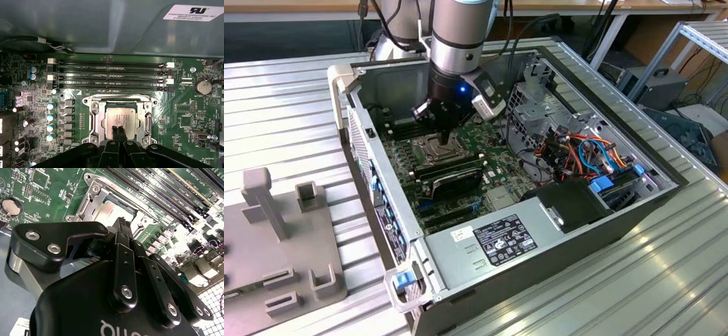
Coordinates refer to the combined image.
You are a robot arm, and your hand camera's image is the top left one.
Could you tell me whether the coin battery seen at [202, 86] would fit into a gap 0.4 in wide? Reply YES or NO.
NO

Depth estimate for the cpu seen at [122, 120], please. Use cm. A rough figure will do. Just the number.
18

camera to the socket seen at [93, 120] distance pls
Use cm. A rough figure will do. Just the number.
19

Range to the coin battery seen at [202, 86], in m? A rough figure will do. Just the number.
0.19

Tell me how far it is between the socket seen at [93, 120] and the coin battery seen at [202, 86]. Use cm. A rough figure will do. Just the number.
16

